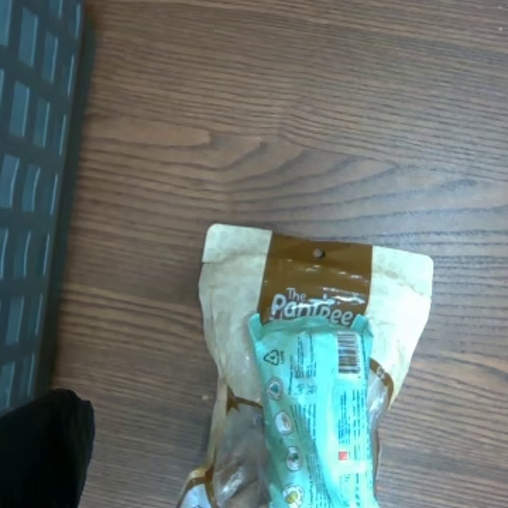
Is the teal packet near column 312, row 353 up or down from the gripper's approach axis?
Shift down.

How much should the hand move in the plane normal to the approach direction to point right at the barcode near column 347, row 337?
Move 1.0 inches to the right and 3.7 inches down.

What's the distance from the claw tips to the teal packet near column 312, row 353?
The gap is 6.8 inches.

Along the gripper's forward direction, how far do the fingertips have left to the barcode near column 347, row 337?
6.1 inches more.

